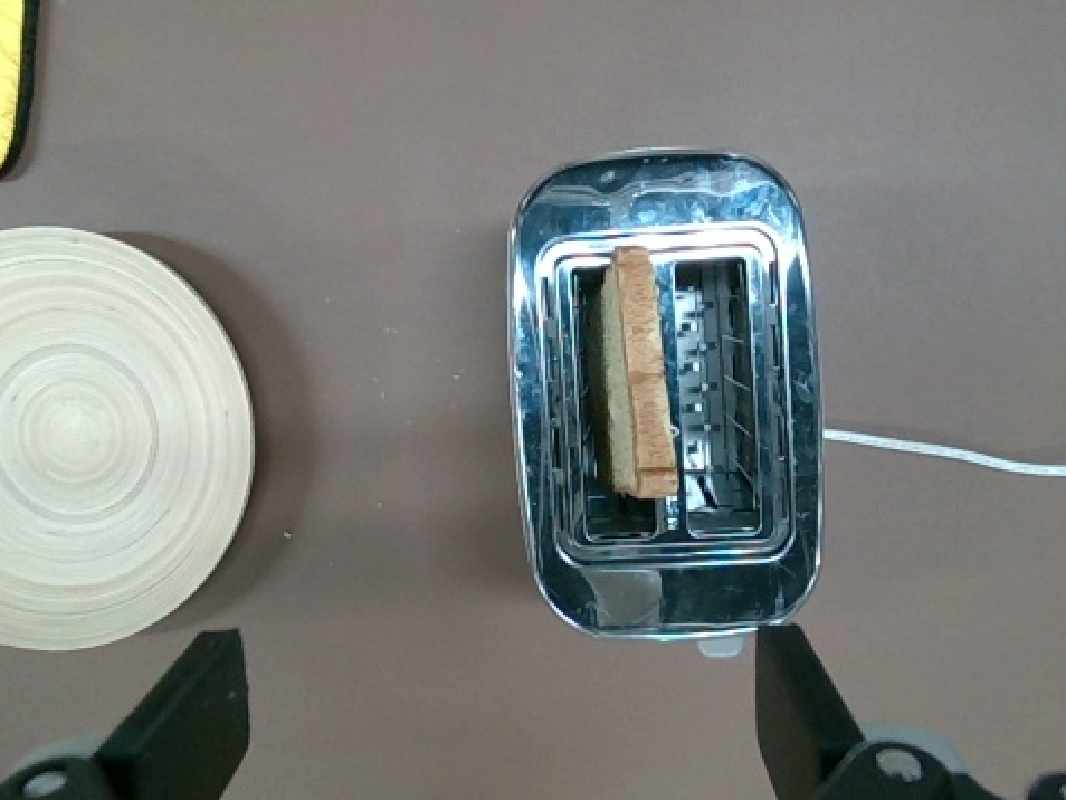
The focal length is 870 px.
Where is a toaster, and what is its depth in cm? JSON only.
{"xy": [669, 202], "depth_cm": 42.9}
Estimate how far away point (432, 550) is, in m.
0.628
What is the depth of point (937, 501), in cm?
59.9
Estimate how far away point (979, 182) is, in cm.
59.3
